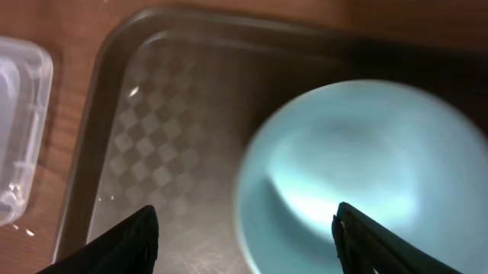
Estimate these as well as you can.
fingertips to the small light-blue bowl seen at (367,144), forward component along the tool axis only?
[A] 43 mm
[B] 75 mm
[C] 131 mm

B

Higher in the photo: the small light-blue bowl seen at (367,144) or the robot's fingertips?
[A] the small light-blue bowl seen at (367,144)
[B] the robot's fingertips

A

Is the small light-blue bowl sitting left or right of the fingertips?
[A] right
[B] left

A

